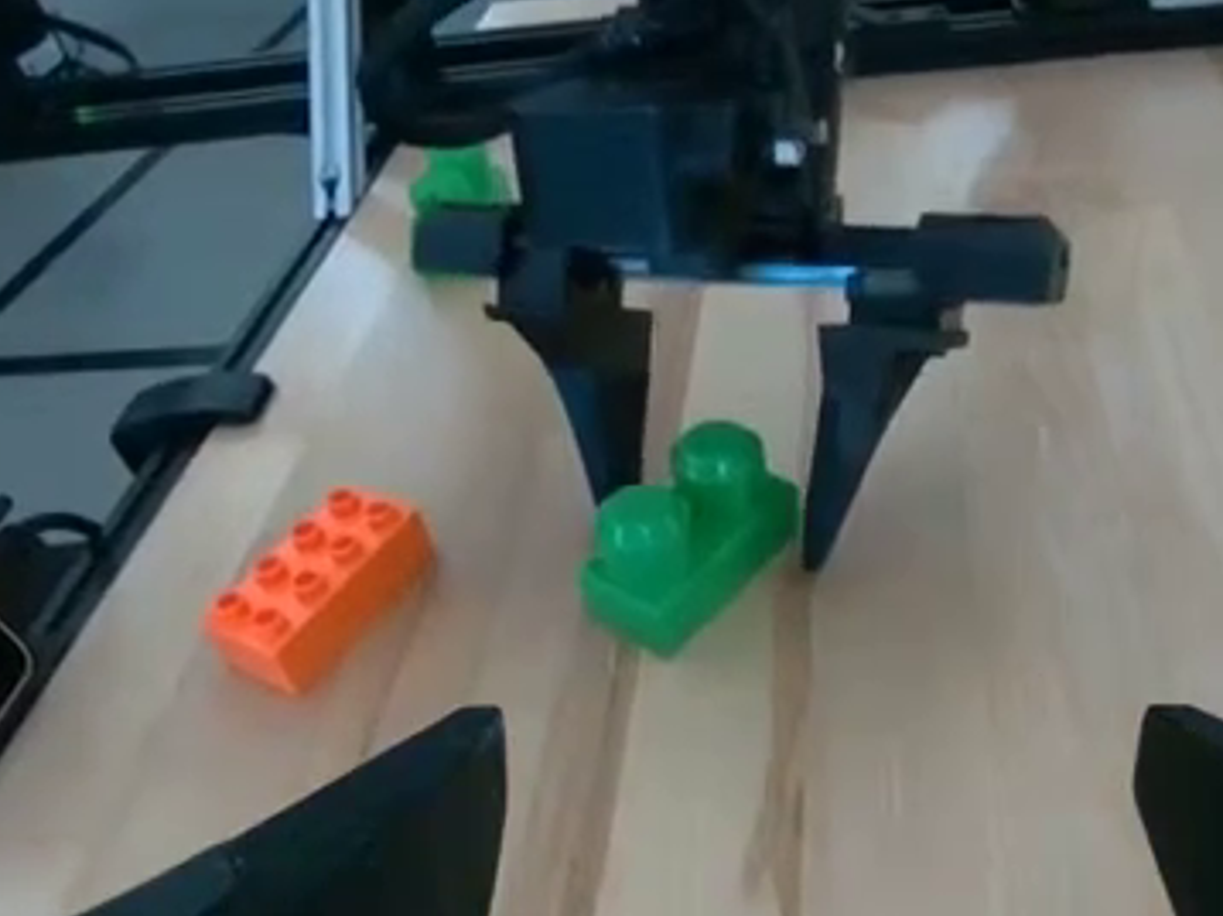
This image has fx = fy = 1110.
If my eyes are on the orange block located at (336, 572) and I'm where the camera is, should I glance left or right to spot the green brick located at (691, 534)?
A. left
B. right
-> B
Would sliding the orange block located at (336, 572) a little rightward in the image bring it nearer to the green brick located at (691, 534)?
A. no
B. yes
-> B
